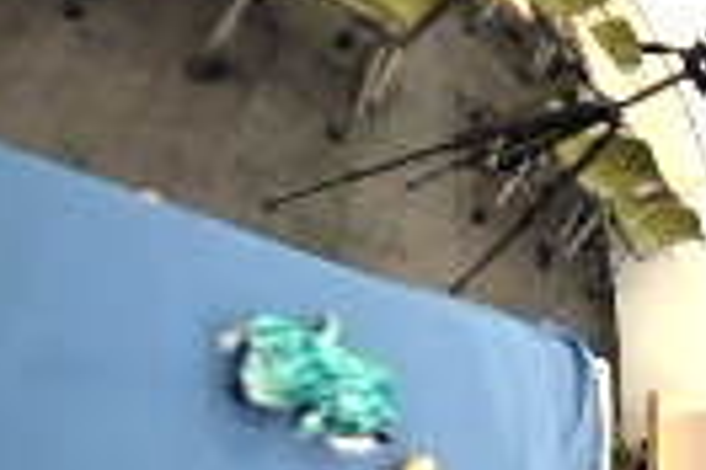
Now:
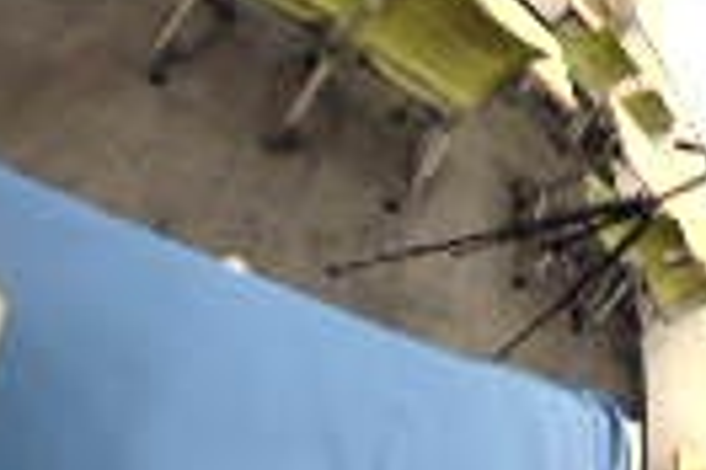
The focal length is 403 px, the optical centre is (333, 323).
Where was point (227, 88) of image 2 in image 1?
[149, 17]
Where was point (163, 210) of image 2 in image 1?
[77, 147]
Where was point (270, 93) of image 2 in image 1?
[197, 21]
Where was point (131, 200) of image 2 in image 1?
[43, 138]
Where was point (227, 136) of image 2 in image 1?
[148, 67]
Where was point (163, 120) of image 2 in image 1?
[78, 54]
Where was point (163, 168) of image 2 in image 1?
[78, 104]
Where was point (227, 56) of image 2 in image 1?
out of view
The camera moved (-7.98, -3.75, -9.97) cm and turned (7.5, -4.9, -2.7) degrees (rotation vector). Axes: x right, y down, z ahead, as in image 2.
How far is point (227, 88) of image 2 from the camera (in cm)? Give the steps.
Same point in image 1: (149, 17)
Lens distortion: too large to triangulate
Depth: about 141.3 cm
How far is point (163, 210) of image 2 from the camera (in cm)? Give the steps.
Same point in image 1: (77, 147)
Lens distortion: too large to triangulate
Depth: about 117.6 cm
